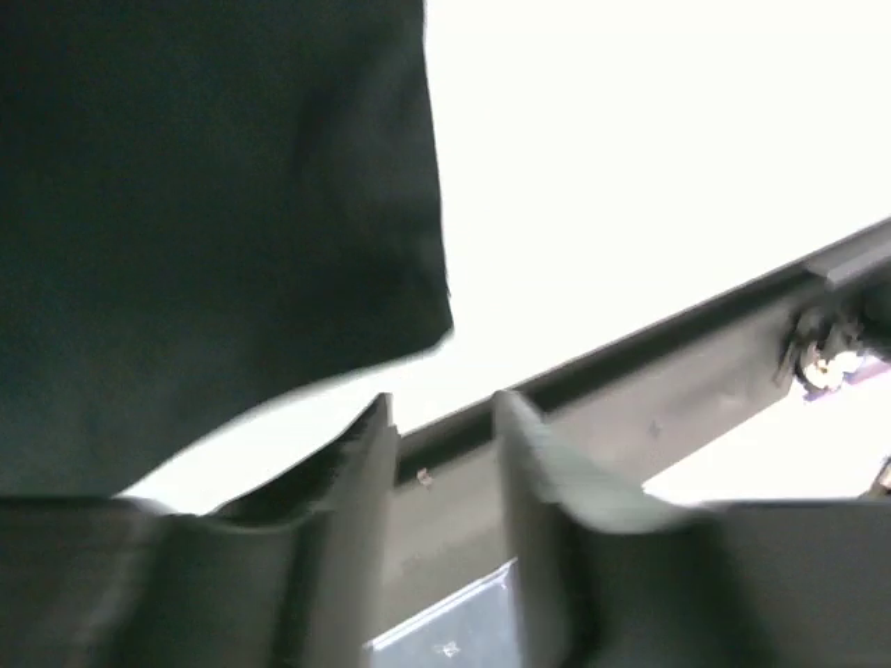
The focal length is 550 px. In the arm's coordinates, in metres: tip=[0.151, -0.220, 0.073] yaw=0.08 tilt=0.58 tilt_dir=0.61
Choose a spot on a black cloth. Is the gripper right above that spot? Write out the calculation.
Black cloth: at (220, 230)
Spot straight below the gripper: (370, 315)
Offset right in the picture ≈ -0.041 m
Offset up in the picture ≈ 0.041 m
Picture right, in the arm's axes = (cos(yaw), sin(yaw)) = (cos(0.08), sin(0.08)) = (0.997, 0.080)
Picture up, in the arm's axes = (-sin(yaw), cos(yaw)) = (-0.080, 0.997)
Move = offset right × picture right + offset up × picture up = -0.041 × (0.997, 0.080) + 0.041 × (-0.080, 0.997) = (-0.044, 0.038) m
Goal = tip + move = (0.151, -0.220) + (-0.044, 0.038) = (0.107, -0.182) m
Length of the move = √((-0.044)² + 0.038²) = 0.058 m
Lined up (within 0.02 m)? 0.058 ≥ 0.02, so no
